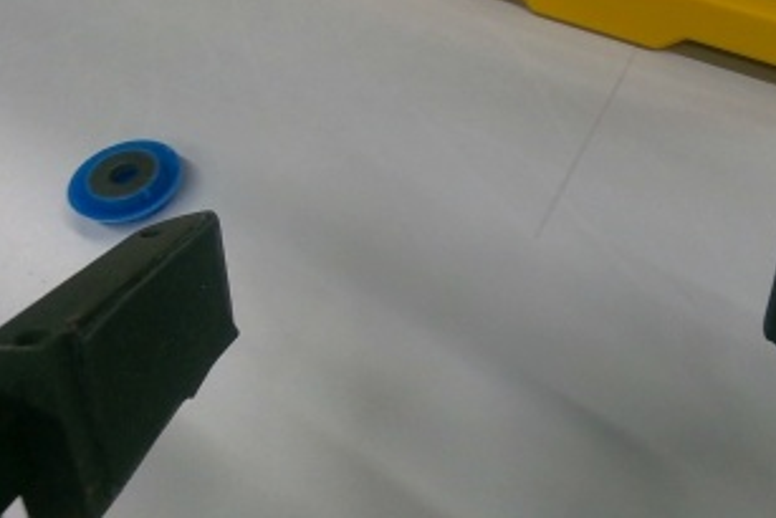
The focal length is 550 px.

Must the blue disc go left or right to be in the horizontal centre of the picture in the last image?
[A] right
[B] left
[A]
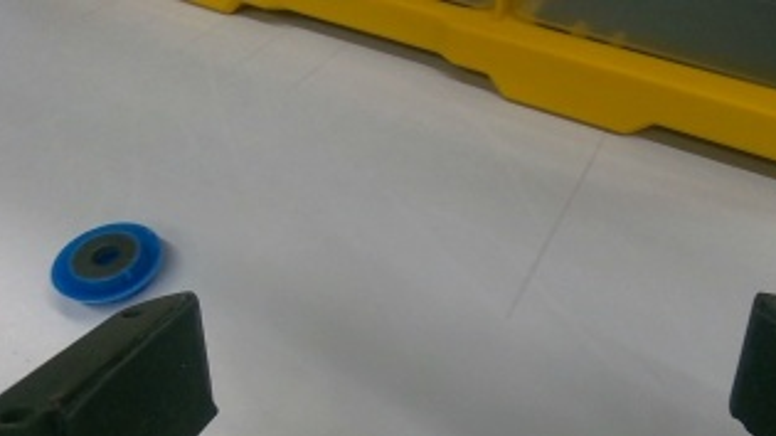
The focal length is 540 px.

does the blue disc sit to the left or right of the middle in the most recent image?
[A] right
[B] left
[B]
